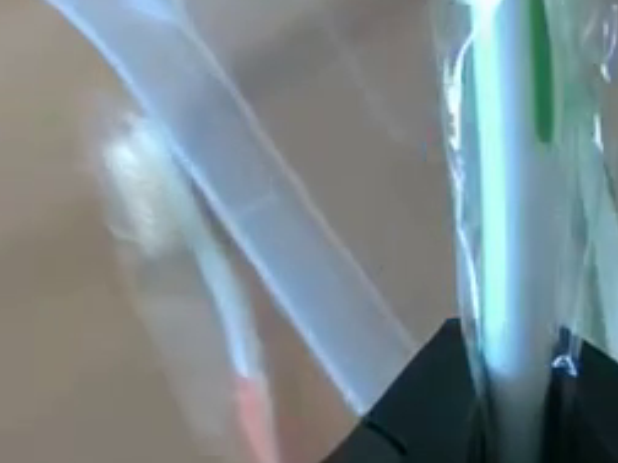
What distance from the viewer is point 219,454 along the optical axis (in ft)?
0.70

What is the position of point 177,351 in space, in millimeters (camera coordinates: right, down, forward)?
(-33, 31, 214)

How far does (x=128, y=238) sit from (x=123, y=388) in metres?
0.04

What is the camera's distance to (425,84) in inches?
7.94

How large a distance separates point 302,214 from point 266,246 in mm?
13

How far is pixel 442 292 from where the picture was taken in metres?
0.20

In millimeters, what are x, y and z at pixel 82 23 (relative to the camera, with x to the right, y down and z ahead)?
(-57, -54, 214)

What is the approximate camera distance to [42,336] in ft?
0.72

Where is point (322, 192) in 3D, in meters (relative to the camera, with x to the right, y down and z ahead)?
(0.004, -0.010, 0.207)

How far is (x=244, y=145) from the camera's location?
8.25 inches

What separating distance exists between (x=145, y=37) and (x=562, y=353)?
0.508 ft

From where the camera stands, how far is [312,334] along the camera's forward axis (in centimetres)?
20.9

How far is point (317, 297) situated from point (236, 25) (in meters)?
0.07

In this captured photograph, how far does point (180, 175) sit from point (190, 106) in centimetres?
1.8

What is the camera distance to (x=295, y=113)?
0.21m

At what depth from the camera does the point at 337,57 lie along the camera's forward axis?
0.673 ft

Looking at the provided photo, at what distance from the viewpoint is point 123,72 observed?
0.701 feet
